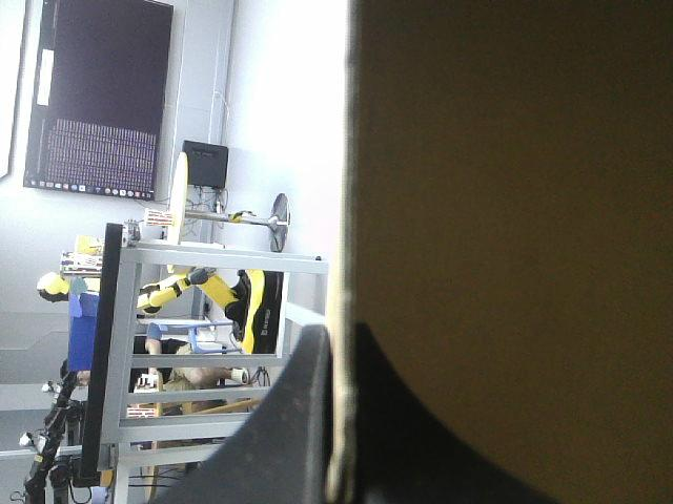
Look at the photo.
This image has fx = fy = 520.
Where along the depth axis is pixel (103, 122), counting from the camera? A rough figure will do. Don't use digits. Answer: seventeen feet
Which of these two is further from the camera: pixel (90, 257), pixel (196, 135)? Answer: pixel (196, 135)
Work out how far pixel (258, 54) is from the camera's viewpoint. A rough figure will do. Don't use digits. Answer: sixteen feet
Quick one: pixel (158, 146) nearer the lens than pixel (271, 91)? True or false? Answer: false
